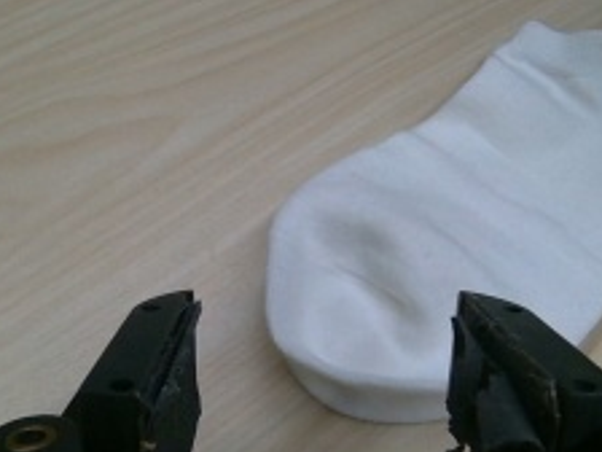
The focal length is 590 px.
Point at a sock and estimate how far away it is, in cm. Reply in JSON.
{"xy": [501, 216], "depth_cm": 17.7}
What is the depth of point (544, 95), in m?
0.204
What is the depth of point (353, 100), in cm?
20.5
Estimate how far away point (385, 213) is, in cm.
15.7
